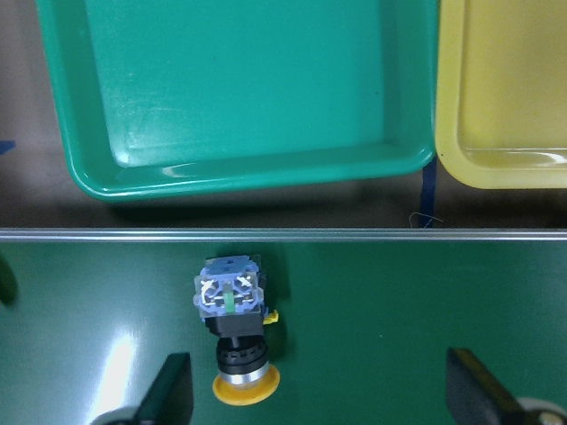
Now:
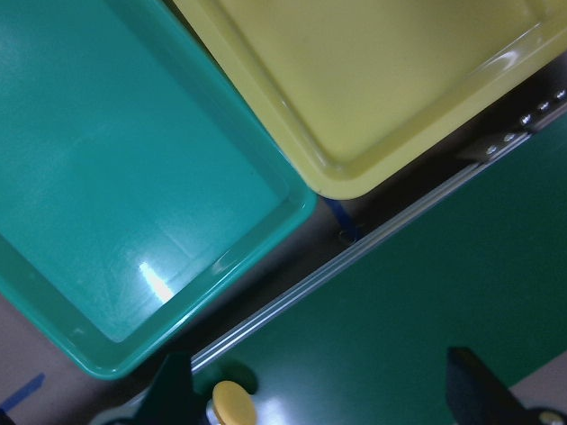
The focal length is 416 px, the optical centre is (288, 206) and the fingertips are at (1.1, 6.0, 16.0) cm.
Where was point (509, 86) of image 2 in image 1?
out of view
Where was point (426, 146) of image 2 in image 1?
[560, 184]
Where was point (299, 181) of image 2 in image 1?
[425, 133]
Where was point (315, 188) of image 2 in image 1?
[439, 149]
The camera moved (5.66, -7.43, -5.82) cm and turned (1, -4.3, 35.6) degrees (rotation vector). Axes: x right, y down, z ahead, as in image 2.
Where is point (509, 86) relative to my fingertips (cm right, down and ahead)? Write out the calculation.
In image 1: out of view, so can't triangulate
Depth by eye ≈ 31.2 cm
Right of the camera = (x − centre x) × depth / focal length = (509 − 288) × 31.2 / 416 = 16.6 cm
Down from the camera = (y − centre y) × depth / focal length = (86 − 206) × 31.2 / 416 = -9.0 cm
From the fingertips = (right, down, depth) − fingertips = (16.6, -9.0, 31.2) − (1.1, 6.0, 16.0) = (15.5, -15.0, 15.2) cm
Between the fingers? no
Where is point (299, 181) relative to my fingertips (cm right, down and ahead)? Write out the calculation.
In image 1: (425, 133)
Lens distortion: small
Corrected for the turn = (425, 133) rotated by (-1, 4.3, -35.6) degrees = (390, 62)
Parallax in y = 62 − 181 = -119 px
Pixels from centre = 62 − 206 = -144 px
Depth = (focal length × move down − pixels from centre × move ahead) / parallax = (416 × (-7.43) − (-144) × (-5.82)) / (-119) = (-3090.88 − 838.08) / (-119) = -3928.96 / (-119) = 33.0 cm
Right of the camera = (x − centre x) × depth / focal length = (299 − 288) × 33.0 / 416 = 0.9 cm
Down from the camera = (y − centre y) × depth / focal length = (181 − 206) × 33.0 / 416 = -2.0 cm
From the fingertips = (right, down, depth) − fingertips = (0.9, -2.0, 33.0) − (1.1, 6.0, 16.0) = (-0.2, -8.0, 17.0) cm
Between the fingers? no
